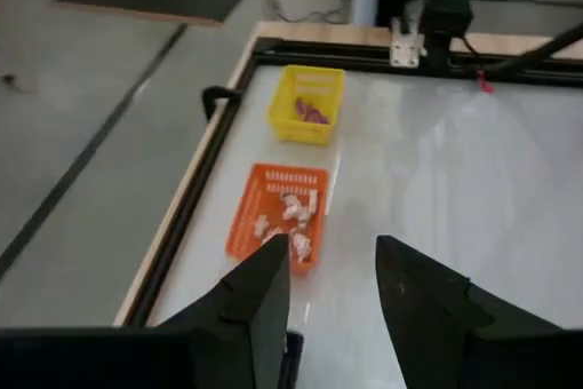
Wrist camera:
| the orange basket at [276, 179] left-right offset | Left by 5 centimeters |
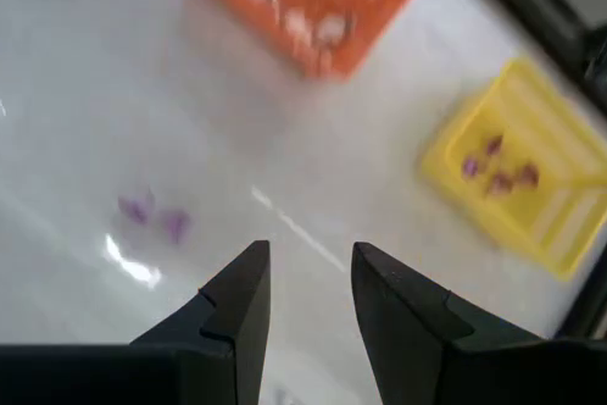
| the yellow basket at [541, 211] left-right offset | Right by 23 centimeters |
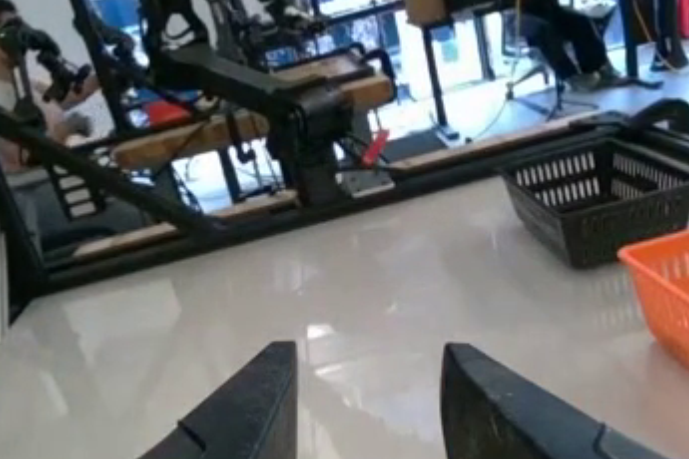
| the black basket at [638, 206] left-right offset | Right by 22 centimeters |
